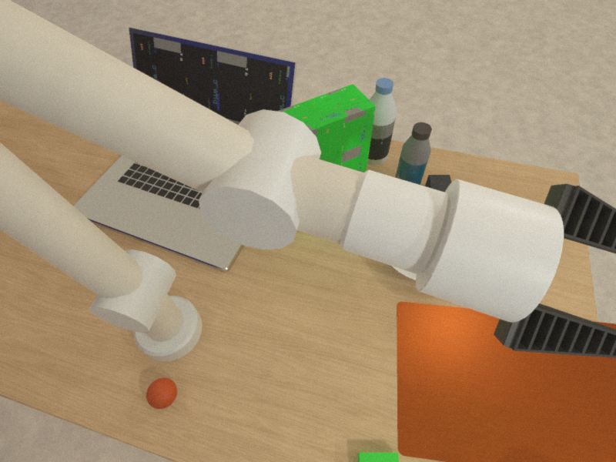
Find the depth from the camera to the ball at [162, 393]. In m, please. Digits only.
0.500

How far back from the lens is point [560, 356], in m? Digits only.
0.550

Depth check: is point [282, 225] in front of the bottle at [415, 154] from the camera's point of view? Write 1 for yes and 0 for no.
1

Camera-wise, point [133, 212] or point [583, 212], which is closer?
point [583, 212]

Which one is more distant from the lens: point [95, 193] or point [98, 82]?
point [95, 193]

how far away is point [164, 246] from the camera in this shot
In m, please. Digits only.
0.664

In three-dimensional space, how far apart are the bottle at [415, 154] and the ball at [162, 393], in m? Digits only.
0.526

